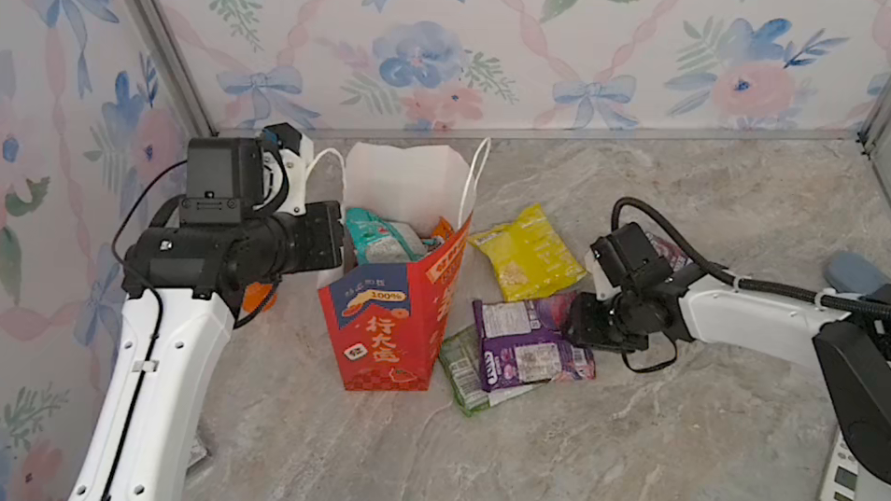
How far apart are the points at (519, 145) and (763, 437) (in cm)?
60.0
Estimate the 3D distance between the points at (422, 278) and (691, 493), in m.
0.427
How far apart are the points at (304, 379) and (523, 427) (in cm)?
30.3
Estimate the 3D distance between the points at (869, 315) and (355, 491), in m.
0.613
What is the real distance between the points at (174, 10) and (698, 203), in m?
0.879
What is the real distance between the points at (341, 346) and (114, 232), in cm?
33.0
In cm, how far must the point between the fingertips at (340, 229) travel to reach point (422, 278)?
10.9
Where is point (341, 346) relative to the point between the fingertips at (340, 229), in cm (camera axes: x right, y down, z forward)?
-1.0, 14.1, 4.8
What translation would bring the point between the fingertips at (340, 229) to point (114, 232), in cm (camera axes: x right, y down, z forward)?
-12.9, -0.4, -22.4
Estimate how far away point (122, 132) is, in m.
1.016
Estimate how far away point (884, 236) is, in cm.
110.1
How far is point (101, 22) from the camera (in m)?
0.967
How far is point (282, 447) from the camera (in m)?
0.884
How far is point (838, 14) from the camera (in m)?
1.084
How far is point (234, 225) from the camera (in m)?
0.564
